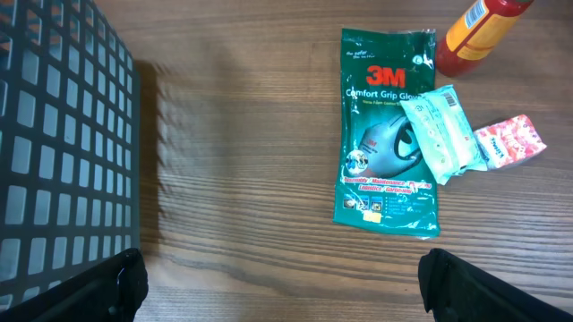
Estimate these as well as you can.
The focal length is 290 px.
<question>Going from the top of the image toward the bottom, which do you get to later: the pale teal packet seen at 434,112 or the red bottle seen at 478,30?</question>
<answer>the pale teal packet</answer>
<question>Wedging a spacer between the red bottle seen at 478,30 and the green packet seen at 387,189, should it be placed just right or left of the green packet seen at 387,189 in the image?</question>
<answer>right</answer>
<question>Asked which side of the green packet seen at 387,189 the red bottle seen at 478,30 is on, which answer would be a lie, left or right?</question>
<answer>left</answer>
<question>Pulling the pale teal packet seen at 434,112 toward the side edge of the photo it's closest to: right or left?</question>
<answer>right</answer>
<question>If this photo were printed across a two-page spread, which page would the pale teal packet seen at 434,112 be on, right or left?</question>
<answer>right</answer>
